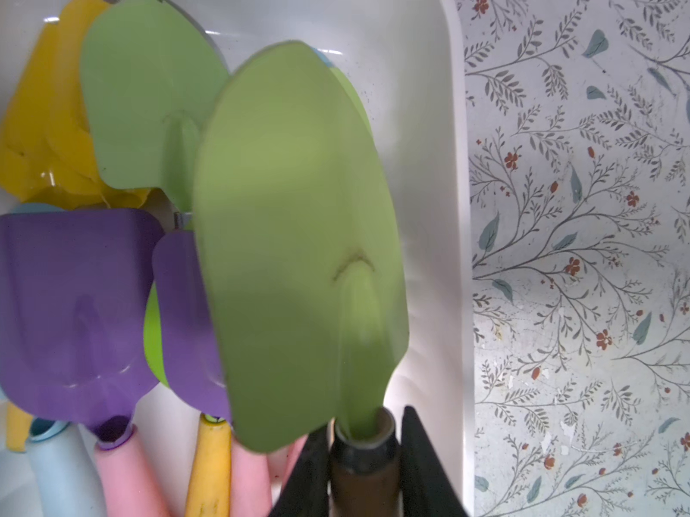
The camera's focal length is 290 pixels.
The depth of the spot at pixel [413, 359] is 0.190 m.
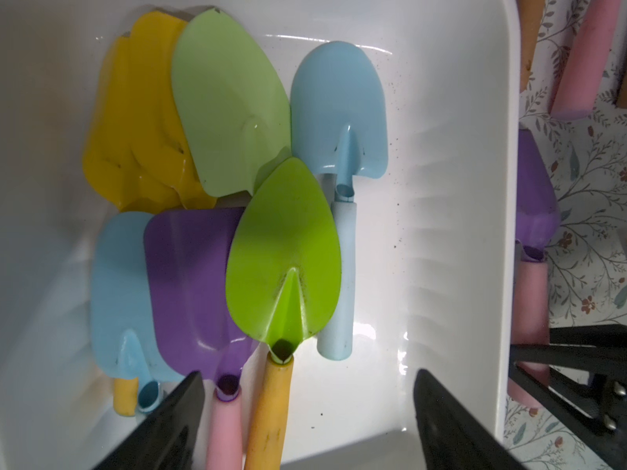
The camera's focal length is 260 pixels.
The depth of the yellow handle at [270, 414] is 0.159 m.
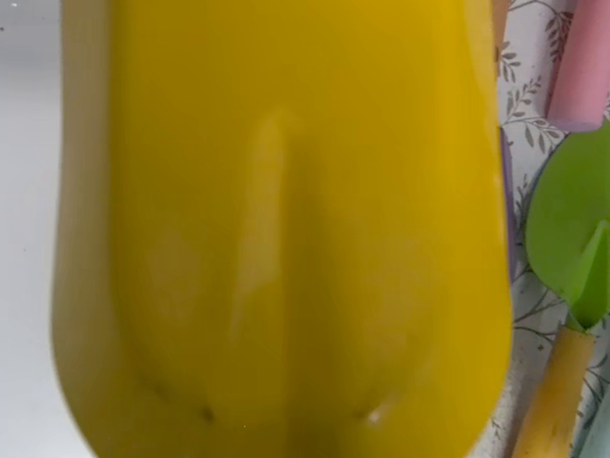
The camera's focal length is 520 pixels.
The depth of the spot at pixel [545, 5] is 0.282 m.
